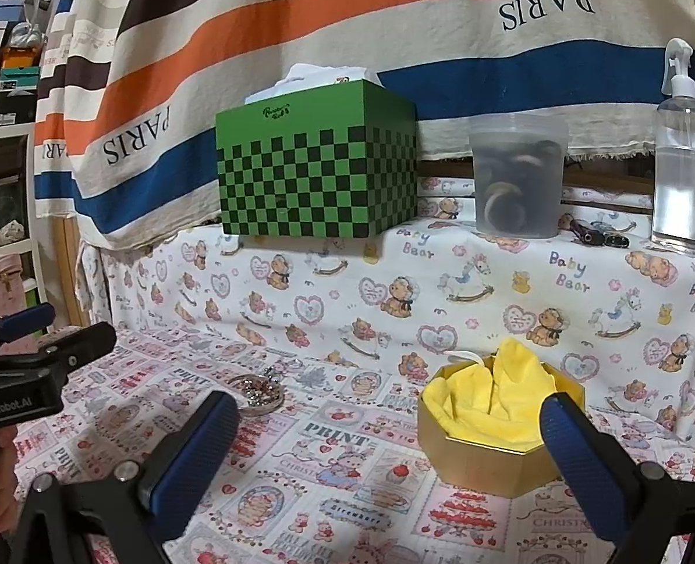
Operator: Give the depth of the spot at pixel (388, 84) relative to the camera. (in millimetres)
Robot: Around 355 millimetres.
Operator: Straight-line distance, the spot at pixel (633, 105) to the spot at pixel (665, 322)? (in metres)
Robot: Around 0.207 metres.
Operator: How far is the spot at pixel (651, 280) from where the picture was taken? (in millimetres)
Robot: Around 201 millimetres.
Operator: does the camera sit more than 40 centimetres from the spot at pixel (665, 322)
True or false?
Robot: False.
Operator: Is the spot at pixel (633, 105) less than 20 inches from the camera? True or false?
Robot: True.
